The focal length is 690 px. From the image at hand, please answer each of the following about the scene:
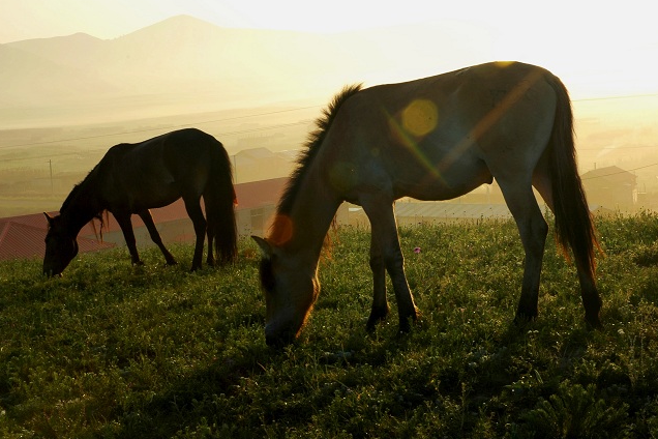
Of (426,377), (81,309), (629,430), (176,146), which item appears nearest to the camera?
(629,430)

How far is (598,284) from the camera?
6.74 metres

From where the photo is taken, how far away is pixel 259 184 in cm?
1157

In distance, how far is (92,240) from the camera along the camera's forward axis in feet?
51.0

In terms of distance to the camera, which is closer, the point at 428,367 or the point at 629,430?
the point at 629,430

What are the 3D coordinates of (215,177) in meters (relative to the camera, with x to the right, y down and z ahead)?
(-1.71, -0.63, 10.42)

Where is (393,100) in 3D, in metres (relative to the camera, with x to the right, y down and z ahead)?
(0.62, -1.14, 6.66)

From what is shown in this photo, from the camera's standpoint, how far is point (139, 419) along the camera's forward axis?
5.19 meters

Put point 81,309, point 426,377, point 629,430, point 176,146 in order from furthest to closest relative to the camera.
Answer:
point 176,146
point 81,309
point 426,377
point 629,430

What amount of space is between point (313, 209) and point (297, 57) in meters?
1.53

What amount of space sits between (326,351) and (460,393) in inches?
55.2

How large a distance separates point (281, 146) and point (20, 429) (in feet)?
12.7

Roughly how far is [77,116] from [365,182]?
3592 mm

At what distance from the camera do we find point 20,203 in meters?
8.93

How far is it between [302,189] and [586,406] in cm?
337

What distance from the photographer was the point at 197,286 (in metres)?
8.71

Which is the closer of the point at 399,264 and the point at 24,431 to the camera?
the point at 24,431

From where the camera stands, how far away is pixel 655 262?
7.21 metres

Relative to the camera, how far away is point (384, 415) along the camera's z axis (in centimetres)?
466

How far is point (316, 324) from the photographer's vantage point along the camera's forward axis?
6.63 meters

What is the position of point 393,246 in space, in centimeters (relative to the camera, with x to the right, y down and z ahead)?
(60, 25, 644)

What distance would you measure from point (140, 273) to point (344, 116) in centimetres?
501

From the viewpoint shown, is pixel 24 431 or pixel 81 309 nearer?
pixel 24 431
